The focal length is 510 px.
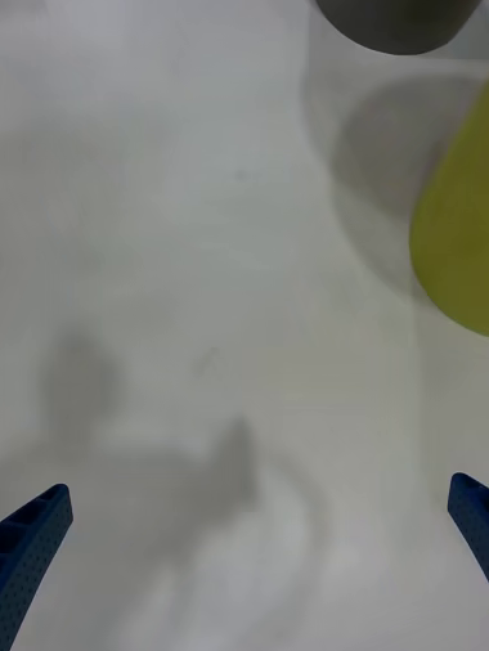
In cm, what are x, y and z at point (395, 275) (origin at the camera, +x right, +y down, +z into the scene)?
(12.2, -4.0, 40.8)

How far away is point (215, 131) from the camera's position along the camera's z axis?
0.429 m

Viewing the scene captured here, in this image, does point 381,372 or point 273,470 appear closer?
point 273,470

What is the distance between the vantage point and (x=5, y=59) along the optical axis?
16.75 inches

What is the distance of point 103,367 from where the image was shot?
36.3 centimetres

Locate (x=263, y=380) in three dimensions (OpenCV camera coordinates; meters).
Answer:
(0.014, 0.041, 0.374)

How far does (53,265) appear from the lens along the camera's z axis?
38.0cm

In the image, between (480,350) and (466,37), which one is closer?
(480,350)

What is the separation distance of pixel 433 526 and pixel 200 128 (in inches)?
14.29

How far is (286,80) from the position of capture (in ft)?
1.477

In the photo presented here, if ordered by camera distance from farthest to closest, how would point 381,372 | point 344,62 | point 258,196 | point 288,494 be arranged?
point 344,62, point 258,196, point 381,372, point 288,494

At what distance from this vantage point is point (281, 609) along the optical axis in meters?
0.332

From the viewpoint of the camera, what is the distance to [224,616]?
326mm

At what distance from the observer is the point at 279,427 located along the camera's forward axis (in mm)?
366

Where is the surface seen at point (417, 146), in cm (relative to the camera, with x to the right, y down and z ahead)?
(15.1, -15.6, 44.3)

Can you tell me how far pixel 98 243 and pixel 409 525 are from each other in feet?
1.020

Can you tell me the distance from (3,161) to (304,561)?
14.73 inches

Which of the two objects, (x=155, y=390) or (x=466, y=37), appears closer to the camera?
(x=155, y=390)

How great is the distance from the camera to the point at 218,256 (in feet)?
1.306

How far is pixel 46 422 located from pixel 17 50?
1.014 ft

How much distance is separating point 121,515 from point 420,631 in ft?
0.730

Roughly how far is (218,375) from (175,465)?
0.071 metres

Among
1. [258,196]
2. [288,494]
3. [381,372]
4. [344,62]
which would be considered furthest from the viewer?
[344,62]
